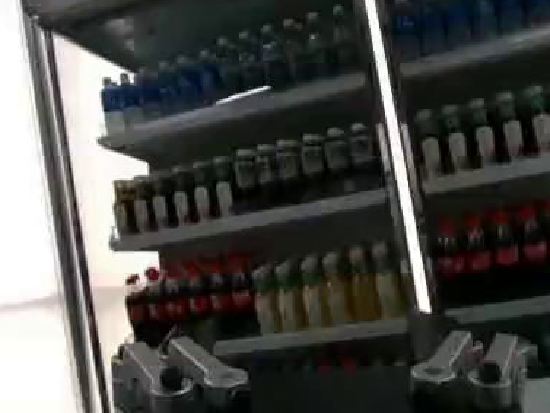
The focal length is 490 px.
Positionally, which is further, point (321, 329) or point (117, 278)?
point (117, 278)

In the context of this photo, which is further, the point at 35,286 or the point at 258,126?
the point at 35,286

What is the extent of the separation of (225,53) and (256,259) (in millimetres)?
656

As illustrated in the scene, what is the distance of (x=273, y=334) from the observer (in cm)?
138.6

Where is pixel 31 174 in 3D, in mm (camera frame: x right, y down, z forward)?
(-1196, -155, 2448)

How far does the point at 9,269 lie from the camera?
248.3cm

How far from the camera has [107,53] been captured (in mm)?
1796

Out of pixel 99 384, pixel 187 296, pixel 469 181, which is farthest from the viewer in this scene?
pixel 99 384

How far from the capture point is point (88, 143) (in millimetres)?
2323

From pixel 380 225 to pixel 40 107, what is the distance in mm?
1748

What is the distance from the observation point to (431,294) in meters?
1.18

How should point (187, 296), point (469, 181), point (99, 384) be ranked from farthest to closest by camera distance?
1. point (99, 384)
2. point (187, 296)
3. point (469, 181)

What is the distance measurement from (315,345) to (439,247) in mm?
527

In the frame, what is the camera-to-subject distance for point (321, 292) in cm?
137.7

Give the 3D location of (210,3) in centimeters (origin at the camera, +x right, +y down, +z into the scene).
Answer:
(-20.4, -64.9, 158.6)

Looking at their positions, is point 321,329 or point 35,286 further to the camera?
point 35,286

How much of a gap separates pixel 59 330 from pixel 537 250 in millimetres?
2151

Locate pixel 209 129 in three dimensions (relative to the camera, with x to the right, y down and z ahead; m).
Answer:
(-0.208, -0.247, 1.579)

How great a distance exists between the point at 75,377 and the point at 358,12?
2.03m

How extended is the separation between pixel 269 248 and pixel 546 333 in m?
0.92

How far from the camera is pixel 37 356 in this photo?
242.2 centimetres

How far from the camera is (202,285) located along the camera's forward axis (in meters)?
1.49

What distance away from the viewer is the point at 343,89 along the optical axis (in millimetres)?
1422
